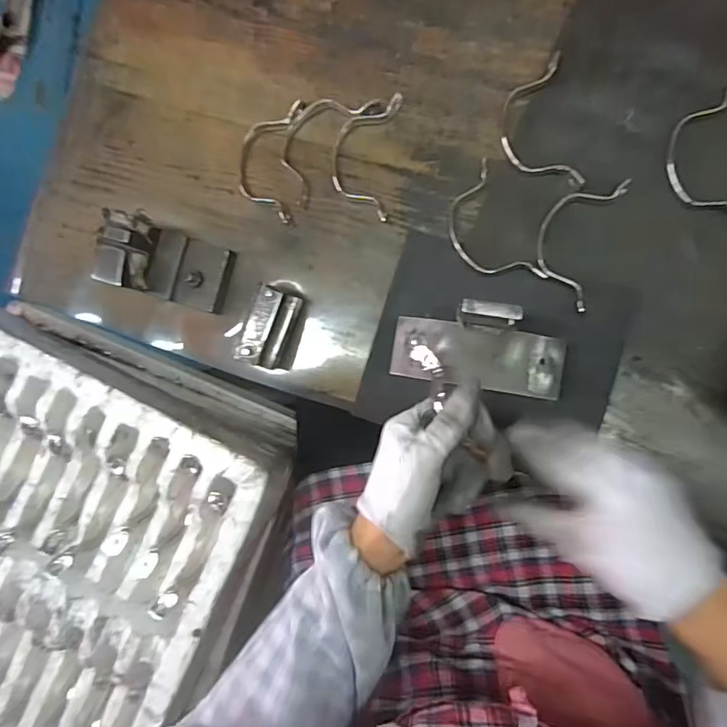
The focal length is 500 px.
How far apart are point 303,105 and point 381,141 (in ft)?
0.28

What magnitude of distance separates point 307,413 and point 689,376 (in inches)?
15.38

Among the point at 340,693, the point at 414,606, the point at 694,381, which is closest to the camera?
the point at 340,693

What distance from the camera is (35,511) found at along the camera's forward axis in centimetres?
49.8

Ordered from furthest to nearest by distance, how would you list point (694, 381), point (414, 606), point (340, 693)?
point (414, 606)
point (694, 381)
point (340, 693)

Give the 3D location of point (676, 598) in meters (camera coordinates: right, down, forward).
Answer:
(0.195, 0.146, 0.311)

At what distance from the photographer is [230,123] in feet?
1.62

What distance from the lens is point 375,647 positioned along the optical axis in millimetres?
328

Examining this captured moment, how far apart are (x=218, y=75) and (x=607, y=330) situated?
1.459ft

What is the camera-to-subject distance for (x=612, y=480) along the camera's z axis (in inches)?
12.43

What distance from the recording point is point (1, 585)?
1.499 ft

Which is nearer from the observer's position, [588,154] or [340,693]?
[340,693]

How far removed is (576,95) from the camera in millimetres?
447

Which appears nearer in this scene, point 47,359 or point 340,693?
point 340,693

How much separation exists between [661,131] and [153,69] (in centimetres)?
48.6

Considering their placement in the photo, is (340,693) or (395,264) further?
(395,264)

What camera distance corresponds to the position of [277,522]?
1.773 ft

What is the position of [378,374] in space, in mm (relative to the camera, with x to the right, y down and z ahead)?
(14, 10, 469)

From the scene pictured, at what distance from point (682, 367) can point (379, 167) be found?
323 millimetres

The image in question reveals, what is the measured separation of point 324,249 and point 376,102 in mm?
146

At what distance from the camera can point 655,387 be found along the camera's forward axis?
433 millimetres

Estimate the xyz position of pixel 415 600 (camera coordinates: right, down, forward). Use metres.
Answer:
(0.050, 0.225, 0.474)

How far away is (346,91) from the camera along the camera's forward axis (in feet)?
1.59
